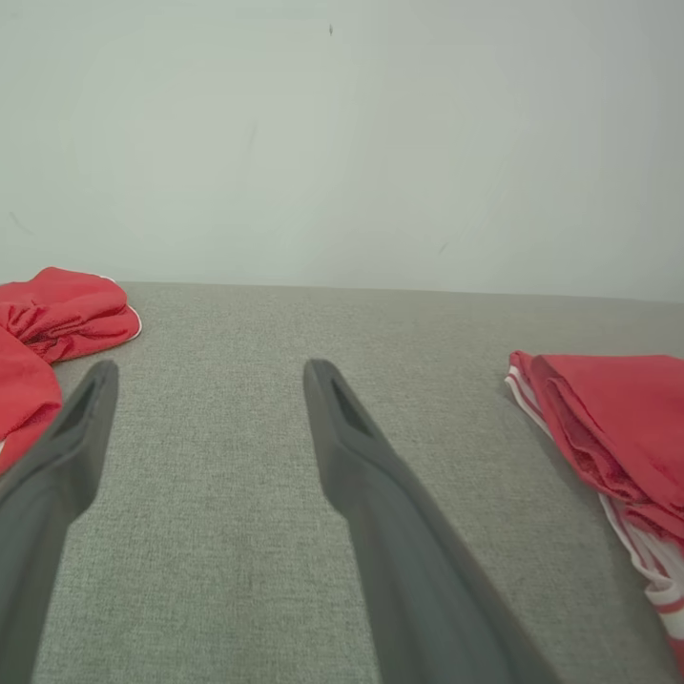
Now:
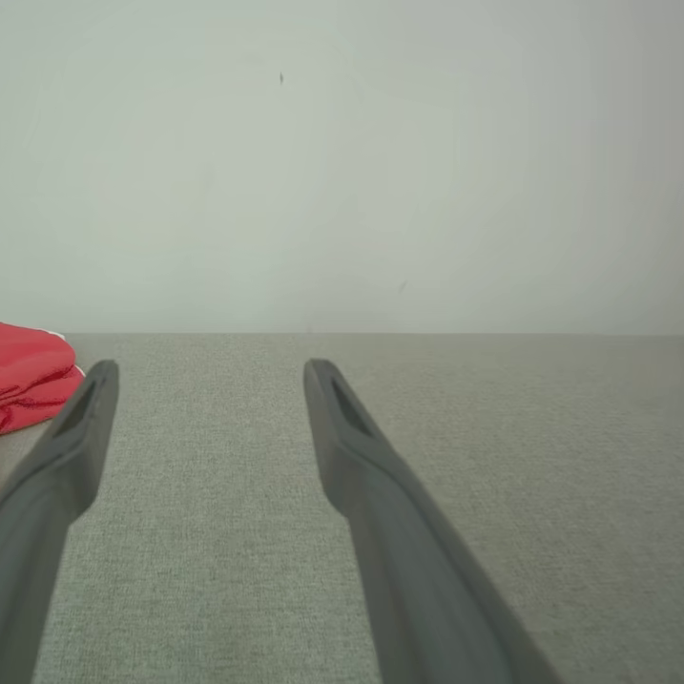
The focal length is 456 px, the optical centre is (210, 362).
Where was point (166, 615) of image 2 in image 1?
[222, 511]
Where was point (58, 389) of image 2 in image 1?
[114, 323]
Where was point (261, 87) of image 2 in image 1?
[315, 36]
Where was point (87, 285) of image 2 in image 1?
[132, 237]
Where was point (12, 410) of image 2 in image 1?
[74, 339]
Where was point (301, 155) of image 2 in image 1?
[352, 107]
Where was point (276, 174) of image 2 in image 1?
[325, 127]
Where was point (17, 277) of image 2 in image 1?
[66, 228]
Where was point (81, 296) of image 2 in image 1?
[126, 248]
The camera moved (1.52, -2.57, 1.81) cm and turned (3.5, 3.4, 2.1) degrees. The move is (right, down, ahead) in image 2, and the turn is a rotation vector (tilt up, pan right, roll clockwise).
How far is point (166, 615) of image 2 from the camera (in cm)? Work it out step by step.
In image 1: (222, 511)
Lens distortion: small
Without the rotation = (222, 511) rotated by (-3.5, -3.4, -2.1) degrees = (201, 542)
Shift in y = 542 - 615 = -73 px
Pixels from centre = 542 - 362 = 180 px
Depth = (focal length * move down - pixels from centre * move ahead) / shift = (456 * (-2.57) - 180 * 1.81) / (-73) = (-1171.92 - 325.8) / (-73) = -1497.72 / (-73) = 20.5 cm
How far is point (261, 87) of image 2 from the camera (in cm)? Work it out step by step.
In image 1: (315, 36)
Lens distortion: too large to triangulate
Estimated depth ≈ 51.0 cm
